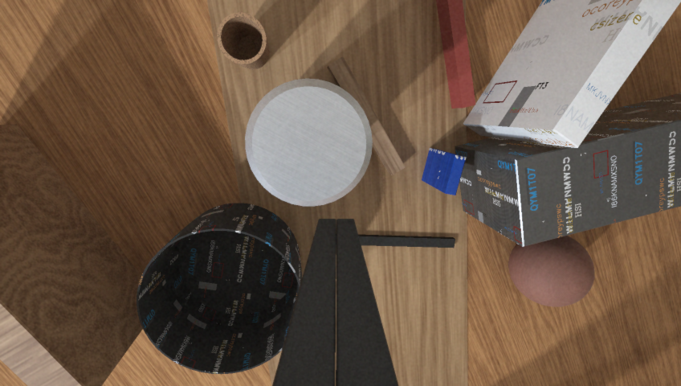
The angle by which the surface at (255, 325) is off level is 88 degrees.
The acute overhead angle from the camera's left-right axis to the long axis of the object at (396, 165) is 59 degrees.
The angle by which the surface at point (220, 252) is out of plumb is 90 degrees.
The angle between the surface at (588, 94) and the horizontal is 0 degrees.
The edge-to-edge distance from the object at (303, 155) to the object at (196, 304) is 0.041 metres.
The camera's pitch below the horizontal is 75 degrees.
